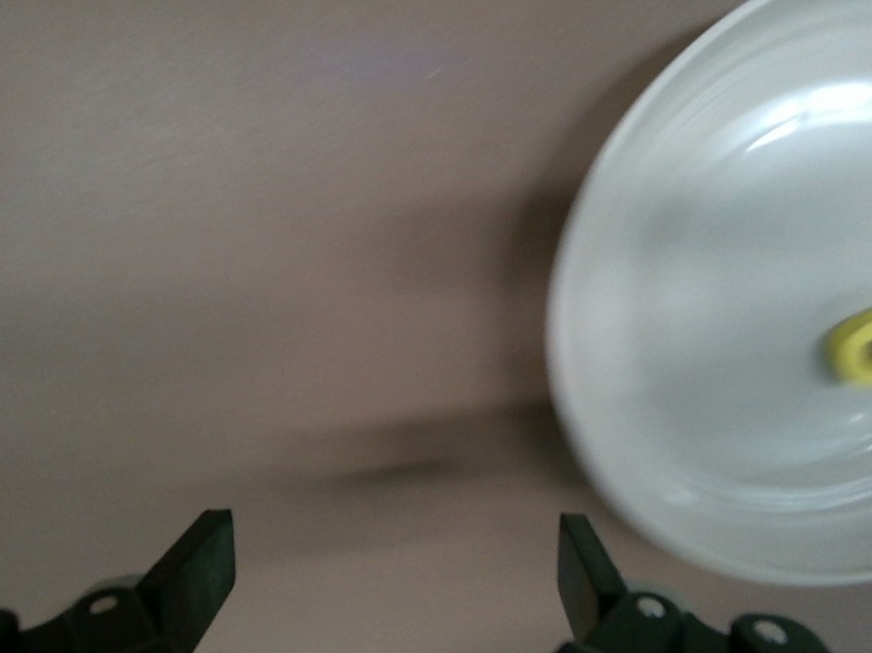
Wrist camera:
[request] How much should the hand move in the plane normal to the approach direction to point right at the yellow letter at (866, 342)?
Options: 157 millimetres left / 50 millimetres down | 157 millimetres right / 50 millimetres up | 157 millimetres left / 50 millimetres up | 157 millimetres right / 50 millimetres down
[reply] 157 millimetres right / 50 millimetres up
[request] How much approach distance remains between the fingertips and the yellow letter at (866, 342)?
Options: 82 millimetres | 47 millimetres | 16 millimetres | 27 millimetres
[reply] 27 millimetres
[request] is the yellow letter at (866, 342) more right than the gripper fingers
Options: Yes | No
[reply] Yes
